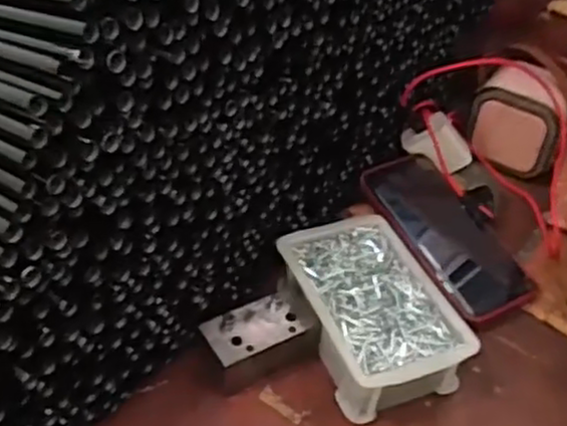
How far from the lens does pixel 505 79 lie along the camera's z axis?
2.257ft

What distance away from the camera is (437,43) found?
684 mm

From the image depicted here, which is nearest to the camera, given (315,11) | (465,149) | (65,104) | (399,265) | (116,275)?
(65,104)

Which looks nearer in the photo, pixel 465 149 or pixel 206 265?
pixel 206 265

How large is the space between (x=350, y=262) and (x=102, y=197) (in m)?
0.218

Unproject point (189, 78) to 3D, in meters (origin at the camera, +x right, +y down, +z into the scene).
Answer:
(-0.056, -0.079, 0.429)

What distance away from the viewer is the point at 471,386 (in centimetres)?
54.5

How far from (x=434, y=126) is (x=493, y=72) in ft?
0.327

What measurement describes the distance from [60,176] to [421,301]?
27.7 cm

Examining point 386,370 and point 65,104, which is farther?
point 386,370

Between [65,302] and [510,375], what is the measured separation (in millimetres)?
332

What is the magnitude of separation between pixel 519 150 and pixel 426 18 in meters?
0.160

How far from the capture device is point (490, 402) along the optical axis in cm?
53.7

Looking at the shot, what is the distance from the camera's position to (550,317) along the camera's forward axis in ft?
1.942

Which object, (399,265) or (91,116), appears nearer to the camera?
(91,116)

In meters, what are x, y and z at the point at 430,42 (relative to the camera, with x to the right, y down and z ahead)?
(0.136, -0.158, 0.672)

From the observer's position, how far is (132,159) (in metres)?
0.428

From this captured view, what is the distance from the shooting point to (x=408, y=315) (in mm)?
525

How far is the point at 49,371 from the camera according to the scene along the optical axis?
16.84 inches

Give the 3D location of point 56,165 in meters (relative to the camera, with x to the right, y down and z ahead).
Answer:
(-0.120, -0.025, 0.387)

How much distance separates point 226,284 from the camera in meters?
0.545

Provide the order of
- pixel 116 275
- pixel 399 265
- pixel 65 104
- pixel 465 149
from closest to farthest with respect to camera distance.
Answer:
1. pixel 65 104
2. pixel 116 275
3. pixel 399 265
4. pixel 465 149

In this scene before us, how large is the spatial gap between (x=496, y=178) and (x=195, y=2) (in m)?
0.411
